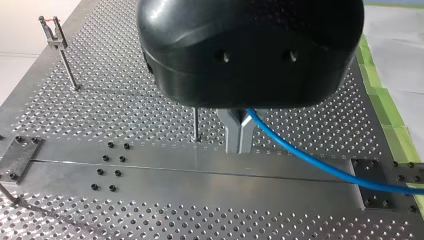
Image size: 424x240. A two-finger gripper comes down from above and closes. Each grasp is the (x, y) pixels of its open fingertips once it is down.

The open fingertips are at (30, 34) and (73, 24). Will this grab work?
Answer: Yes

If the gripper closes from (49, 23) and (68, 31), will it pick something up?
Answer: Yes

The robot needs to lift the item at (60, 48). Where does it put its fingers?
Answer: [[37, 32], [66, 25]]

